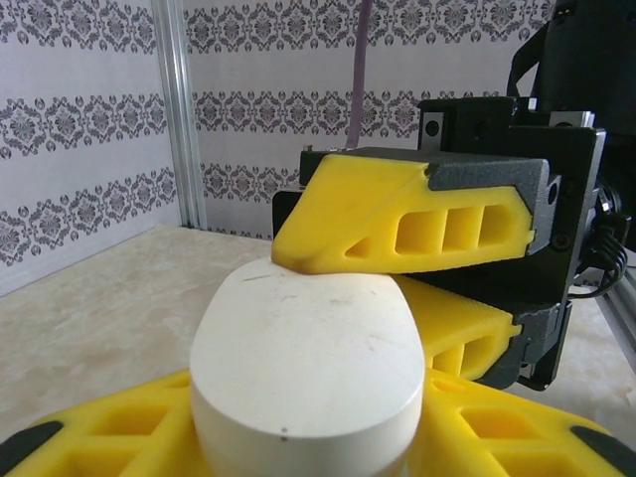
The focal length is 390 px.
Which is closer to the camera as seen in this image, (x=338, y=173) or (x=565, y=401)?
(x=338, y=173)

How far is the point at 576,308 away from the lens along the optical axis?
0.459 meters

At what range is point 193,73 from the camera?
0.712m

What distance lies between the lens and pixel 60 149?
1.802 ft

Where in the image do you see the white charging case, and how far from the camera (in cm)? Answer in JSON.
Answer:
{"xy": [308, 348], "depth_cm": 6.3}

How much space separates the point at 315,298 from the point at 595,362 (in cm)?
41.4

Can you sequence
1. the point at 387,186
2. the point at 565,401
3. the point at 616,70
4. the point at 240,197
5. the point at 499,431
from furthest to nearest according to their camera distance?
the point at 240,197 → the point at 565,401 → the point at 616,70 → the point at 387,186 → the point at 499,431

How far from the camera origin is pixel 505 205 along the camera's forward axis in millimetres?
96

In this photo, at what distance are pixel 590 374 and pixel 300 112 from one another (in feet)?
1.756

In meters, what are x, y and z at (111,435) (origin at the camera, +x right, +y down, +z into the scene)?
(-0.033, 0.032, 0.063)

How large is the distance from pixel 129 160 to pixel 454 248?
678mm

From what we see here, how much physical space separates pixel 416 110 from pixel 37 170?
1.790 feet

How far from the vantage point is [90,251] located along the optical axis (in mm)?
615

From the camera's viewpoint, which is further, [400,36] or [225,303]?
[400,36]

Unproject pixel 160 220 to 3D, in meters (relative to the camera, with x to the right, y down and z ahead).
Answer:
(-0.289, -0.042, 0.747)

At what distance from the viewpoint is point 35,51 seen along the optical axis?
0.502 m

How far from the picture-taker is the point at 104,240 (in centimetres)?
63.7

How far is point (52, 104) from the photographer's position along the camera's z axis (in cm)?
53.1
